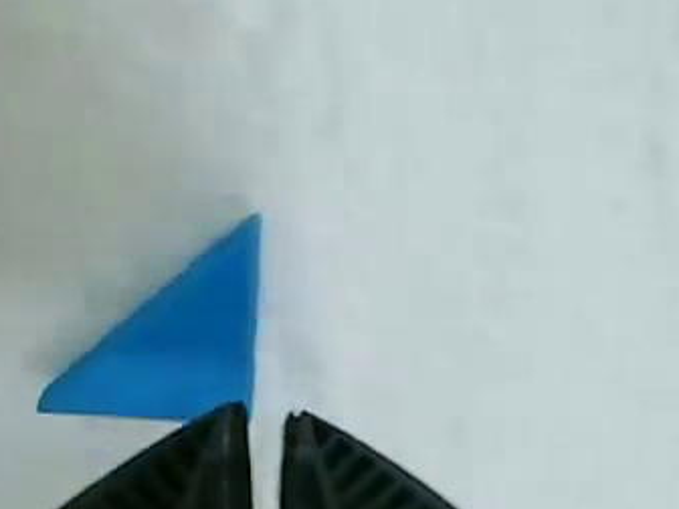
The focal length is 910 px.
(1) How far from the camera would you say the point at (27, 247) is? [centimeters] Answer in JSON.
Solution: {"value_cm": 13.3}
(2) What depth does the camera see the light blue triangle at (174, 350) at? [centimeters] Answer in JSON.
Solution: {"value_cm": 13.4}
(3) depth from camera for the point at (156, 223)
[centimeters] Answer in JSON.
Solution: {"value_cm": 13.1}
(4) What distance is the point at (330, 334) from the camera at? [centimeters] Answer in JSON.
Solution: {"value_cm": 13.7}
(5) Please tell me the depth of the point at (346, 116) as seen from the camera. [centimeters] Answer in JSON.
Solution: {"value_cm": 12.5}
